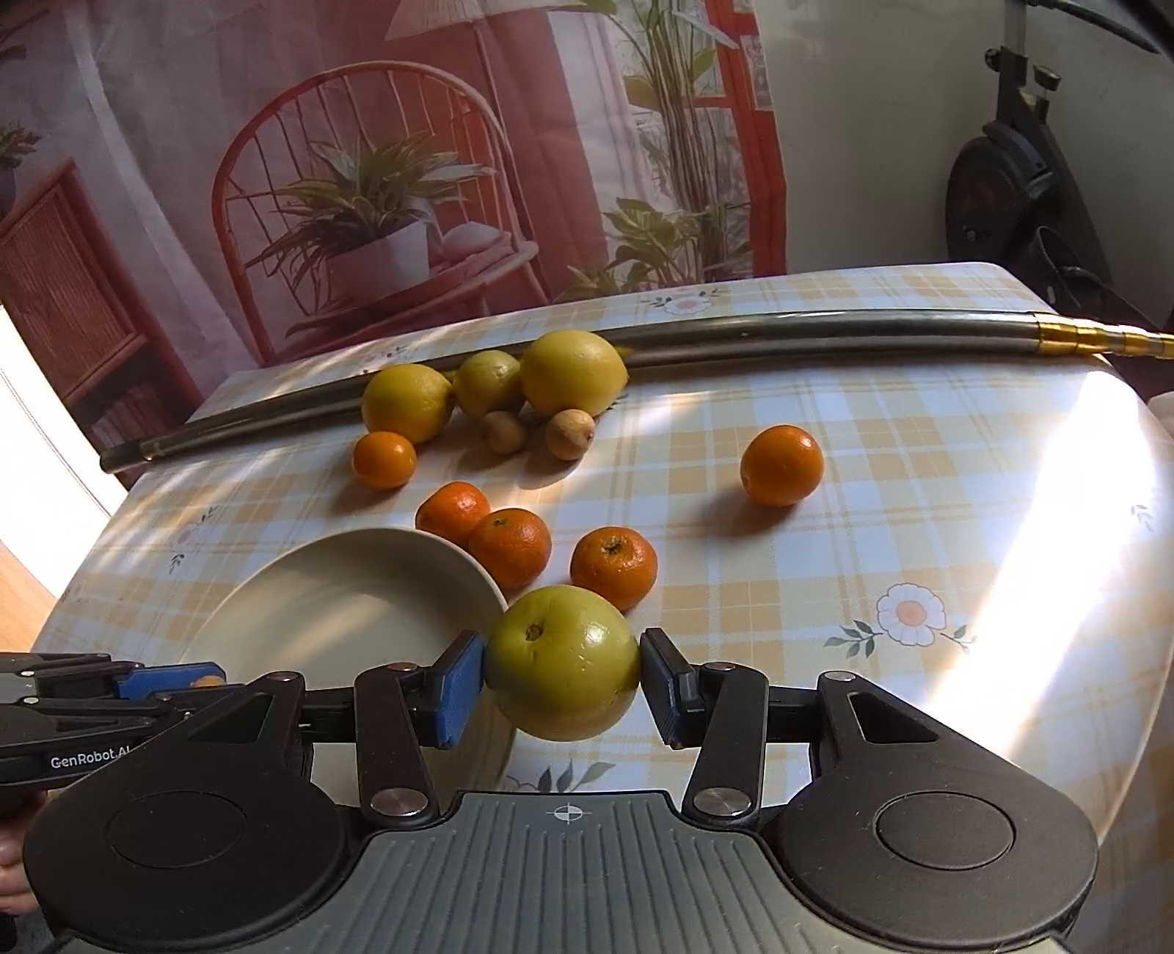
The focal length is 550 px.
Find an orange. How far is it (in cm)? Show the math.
Position in the image: (613, 561)
Endpoints: (578, 543), (652, 584)
Apparent span = sqrt((652 - 578)^2 + (584 - 543)^2) = 85 px
Physical span ≈ 3.5 cm
Distance from the camera = focal length * physical span / apparent span = 550 * 3.5 / 85 = 22.6 cm
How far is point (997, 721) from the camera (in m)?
0.14
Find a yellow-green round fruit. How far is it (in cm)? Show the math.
Position in the image: (560, 654)
Endpoints: (562, 585), (562, 740)
Apparent span = 740 - 585 = 155 px
Physical span ≈ 3.8 cm
Distance from the camera = focal length * physical span / apparent span = 550 * 3.8 / 155 = 13.5 cm
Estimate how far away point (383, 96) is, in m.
0.52
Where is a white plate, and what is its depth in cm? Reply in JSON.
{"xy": [356, 601], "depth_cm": 26.4}
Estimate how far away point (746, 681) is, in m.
0.09
